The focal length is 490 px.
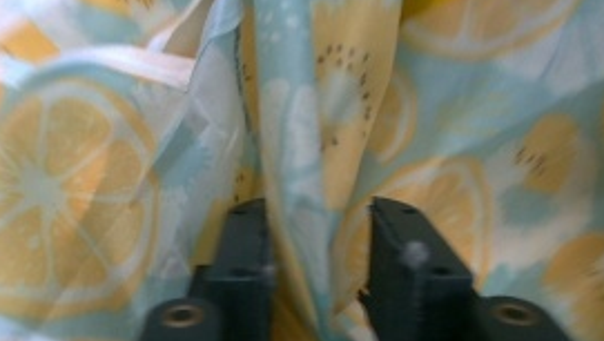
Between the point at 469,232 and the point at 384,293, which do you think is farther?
the point at 469,232

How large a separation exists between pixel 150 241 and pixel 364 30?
0.212 ft

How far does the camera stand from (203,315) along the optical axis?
0.065m

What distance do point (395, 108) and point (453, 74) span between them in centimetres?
1.9

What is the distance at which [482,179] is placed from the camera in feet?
0.455

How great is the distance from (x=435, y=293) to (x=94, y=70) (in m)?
0.080

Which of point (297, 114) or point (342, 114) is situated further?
point (342, 114)

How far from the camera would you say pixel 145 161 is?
4.13 inches

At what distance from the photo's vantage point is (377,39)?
0.368ft

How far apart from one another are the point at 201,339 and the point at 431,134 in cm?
10.2

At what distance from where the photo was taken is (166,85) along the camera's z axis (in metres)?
0.104

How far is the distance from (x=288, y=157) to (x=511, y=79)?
94mm

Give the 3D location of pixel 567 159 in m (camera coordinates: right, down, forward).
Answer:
(0.079, -0.003, 0.148)

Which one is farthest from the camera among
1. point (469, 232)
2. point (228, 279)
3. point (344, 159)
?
point (469, 232)

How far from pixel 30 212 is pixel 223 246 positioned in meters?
0.049

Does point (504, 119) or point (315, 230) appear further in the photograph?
point (504, 119)

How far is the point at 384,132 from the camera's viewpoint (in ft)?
0.462

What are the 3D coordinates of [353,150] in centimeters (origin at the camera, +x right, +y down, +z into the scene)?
(1.0, -0.4, 10.0)

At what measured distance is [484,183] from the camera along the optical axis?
138 mm

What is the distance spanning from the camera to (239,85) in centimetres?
10.6

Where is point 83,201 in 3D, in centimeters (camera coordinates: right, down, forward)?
(-4.7, 0.7, 10.2)

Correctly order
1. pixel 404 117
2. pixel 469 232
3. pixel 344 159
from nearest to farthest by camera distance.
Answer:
pixel 344 159 < pixel 469 232 < pixel 404 117

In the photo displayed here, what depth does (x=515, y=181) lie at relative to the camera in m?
0.143
